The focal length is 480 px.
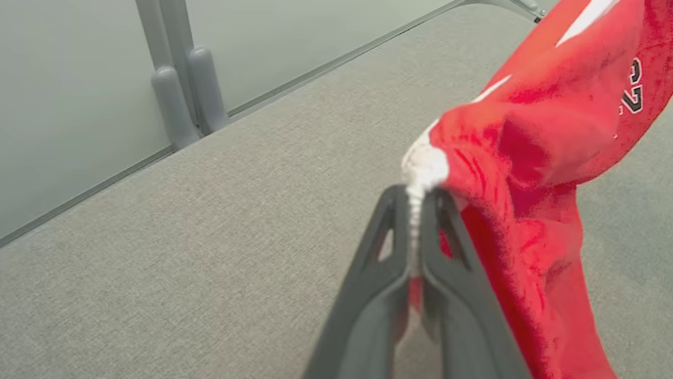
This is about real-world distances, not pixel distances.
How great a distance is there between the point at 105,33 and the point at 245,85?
283mm

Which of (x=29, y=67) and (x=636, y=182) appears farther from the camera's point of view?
(x=29, y=67)

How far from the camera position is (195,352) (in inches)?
14.25

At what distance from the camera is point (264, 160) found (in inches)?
18.91

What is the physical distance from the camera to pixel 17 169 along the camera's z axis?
27.06 inches

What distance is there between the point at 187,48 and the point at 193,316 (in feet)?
1.652

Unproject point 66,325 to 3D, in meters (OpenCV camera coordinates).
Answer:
(-0.196, 0.099, 0.374)

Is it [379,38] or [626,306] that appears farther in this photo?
[379,38]

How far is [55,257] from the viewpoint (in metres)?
0.415

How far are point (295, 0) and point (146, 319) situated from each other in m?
0.641

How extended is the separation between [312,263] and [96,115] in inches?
18.88

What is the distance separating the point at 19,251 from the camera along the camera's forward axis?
42.2 centimetres

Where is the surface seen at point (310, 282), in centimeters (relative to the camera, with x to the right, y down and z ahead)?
(-1.9, 7.6, 39.7)

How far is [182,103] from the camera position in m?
0.805

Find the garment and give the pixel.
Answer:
(555, 131)

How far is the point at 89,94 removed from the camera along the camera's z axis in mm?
688

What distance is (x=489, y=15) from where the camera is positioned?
691 mm
